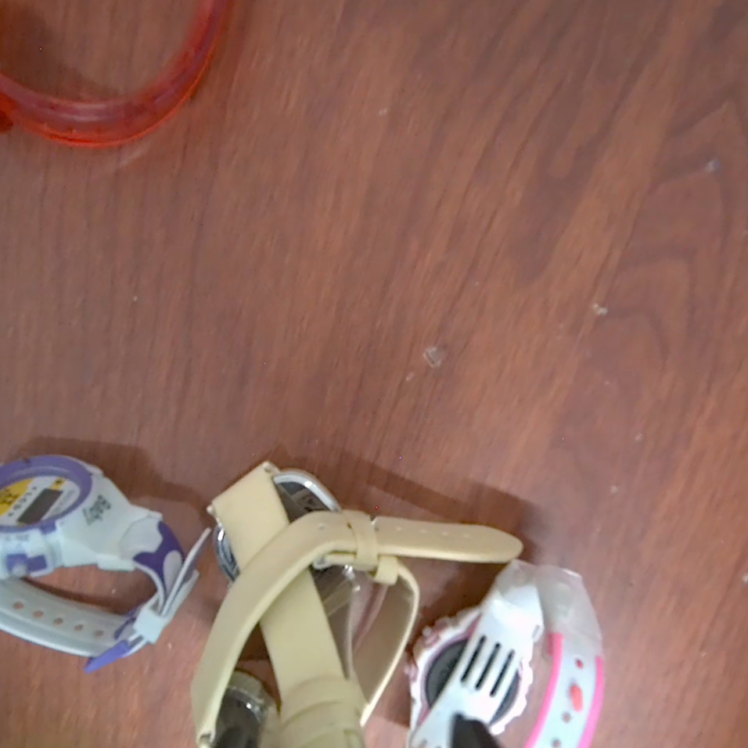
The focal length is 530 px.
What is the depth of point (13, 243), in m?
0.128
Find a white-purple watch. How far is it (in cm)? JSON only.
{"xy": [43, 516], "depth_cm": 11.8}
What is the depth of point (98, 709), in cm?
15.0
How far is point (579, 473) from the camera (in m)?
0.144
